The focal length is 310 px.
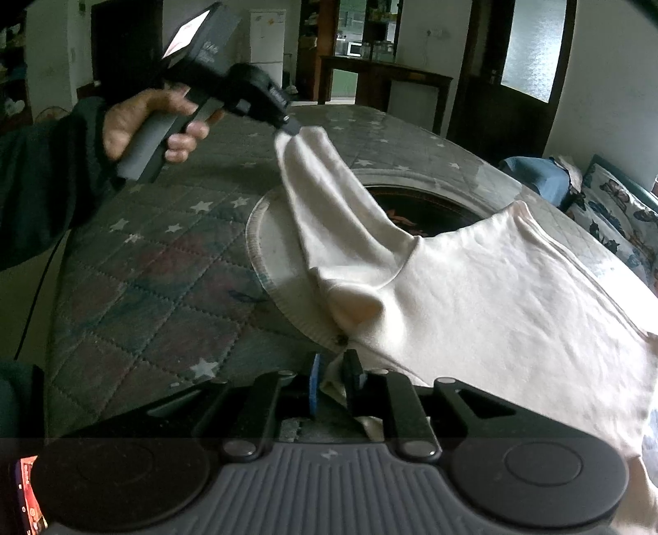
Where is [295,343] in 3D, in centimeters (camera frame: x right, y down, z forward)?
(-2.2, 3.6, 18.8)

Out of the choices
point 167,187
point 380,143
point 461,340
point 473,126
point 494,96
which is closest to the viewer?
point 461,340

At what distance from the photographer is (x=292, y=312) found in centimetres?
20.6

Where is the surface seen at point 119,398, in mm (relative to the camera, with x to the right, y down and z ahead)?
(-126, 68, 142)

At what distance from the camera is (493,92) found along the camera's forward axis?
1795 mm

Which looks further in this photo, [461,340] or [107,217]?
[107,217]

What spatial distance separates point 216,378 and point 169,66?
26.0 centimetres

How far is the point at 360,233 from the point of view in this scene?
0.828 feet

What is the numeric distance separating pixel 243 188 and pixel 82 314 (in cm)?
22.3

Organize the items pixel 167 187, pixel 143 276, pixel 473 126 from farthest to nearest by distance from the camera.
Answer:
pixel 473 126, pixel 167 187, pixel 143 276

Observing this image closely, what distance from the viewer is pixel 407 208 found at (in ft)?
1.097

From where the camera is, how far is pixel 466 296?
23.0cm

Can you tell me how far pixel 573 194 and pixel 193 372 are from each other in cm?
172.5

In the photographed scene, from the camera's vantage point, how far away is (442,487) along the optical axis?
0.045m

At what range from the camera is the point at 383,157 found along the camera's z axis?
44.4cm

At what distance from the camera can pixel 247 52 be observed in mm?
2952

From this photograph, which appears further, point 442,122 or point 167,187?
point 442,122

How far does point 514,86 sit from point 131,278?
2.729 metres

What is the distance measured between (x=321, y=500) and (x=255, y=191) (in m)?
0.331

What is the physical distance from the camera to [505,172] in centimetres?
105.1

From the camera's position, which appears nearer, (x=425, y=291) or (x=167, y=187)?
(x=425, y=291)

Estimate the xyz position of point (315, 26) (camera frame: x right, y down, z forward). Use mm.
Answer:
(-205, -3613, 3109)

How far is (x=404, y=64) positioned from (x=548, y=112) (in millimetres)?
1402
